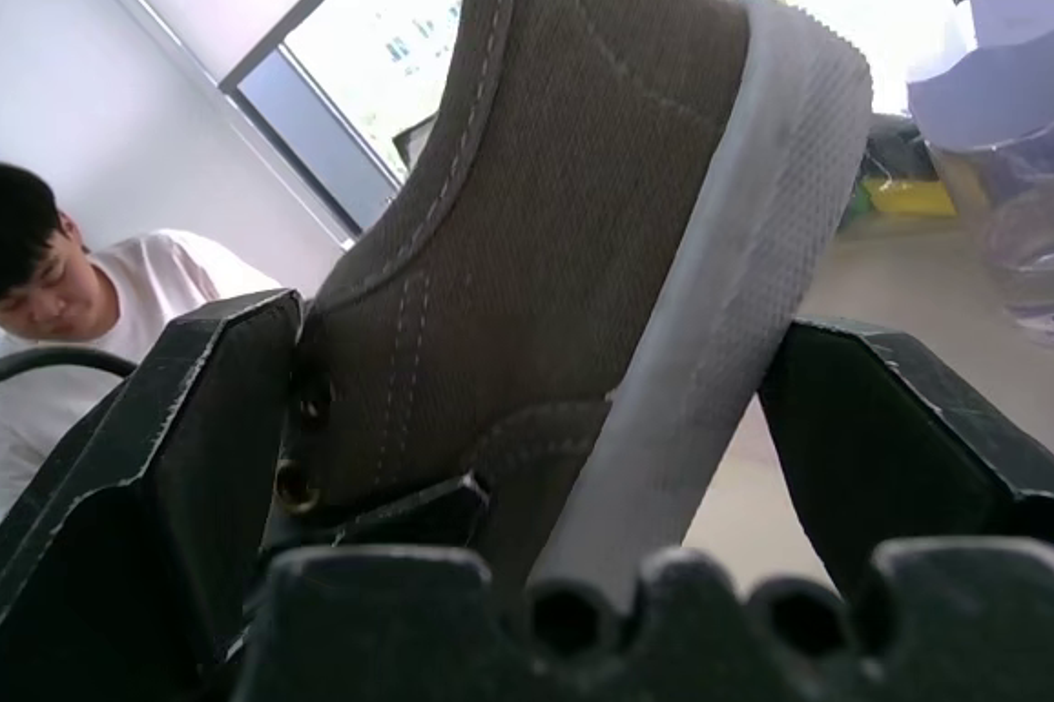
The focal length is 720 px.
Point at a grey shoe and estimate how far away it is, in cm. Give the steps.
Location: (578, 283)
Edges: (395, 203), (782, 334)
Apparent size = sqrt((782 - 395)^2 + (334 - 203)^2) = 409 px
Actual size ≈ 5.3 cm
Depth = focal length * actual size / apparent size = 720 * 5.3 / 409 = 9.3 cm
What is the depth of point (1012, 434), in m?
0.064
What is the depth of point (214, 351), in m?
0.072
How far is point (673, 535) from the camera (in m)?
0.094
